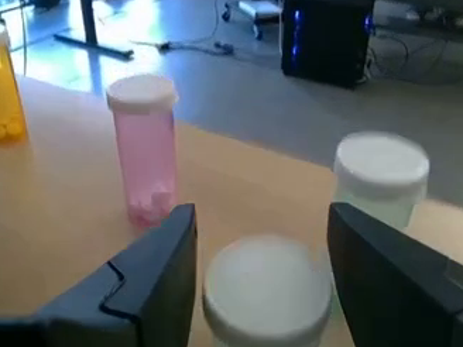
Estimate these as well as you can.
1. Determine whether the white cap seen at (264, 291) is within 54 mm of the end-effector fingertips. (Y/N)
Y
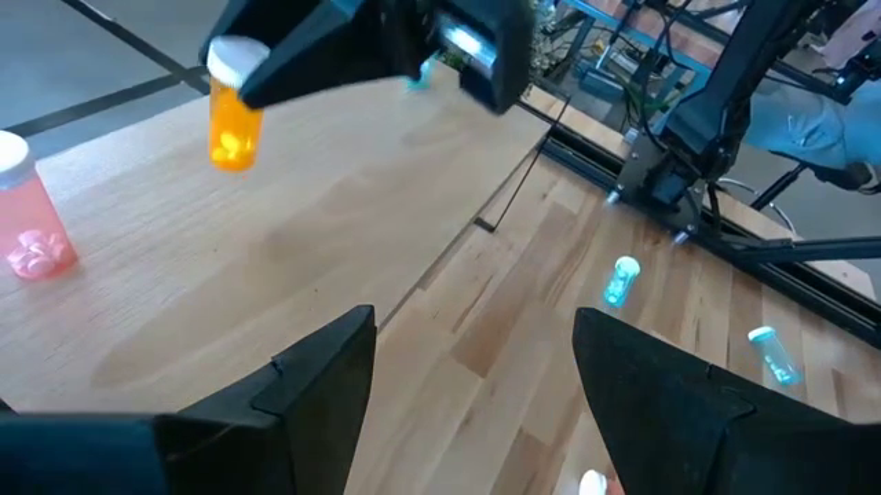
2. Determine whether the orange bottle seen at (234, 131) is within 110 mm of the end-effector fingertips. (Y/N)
N
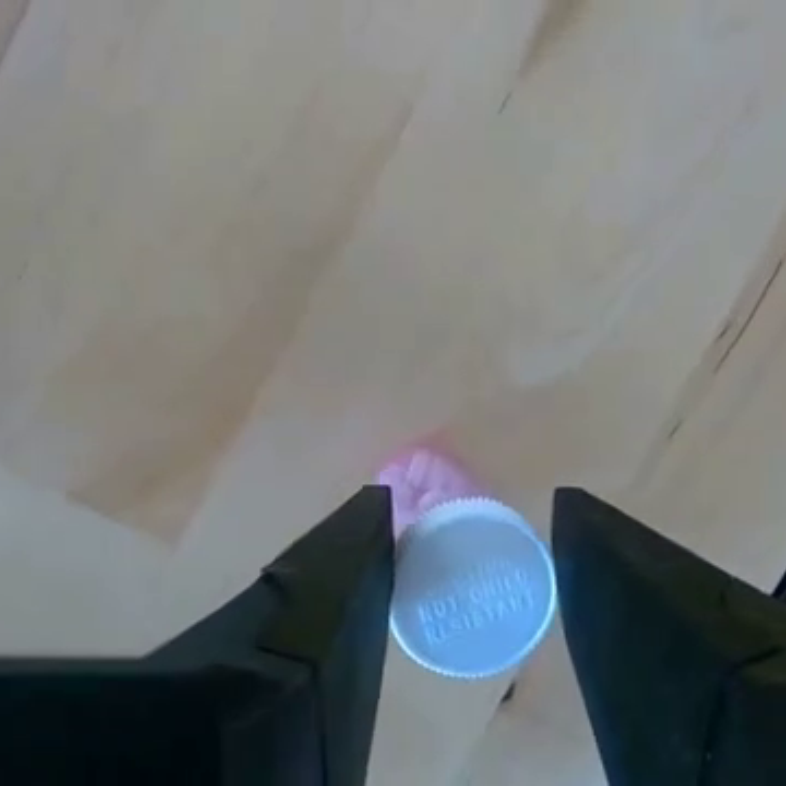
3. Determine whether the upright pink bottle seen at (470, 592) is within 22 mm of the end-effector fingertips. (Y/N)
Y
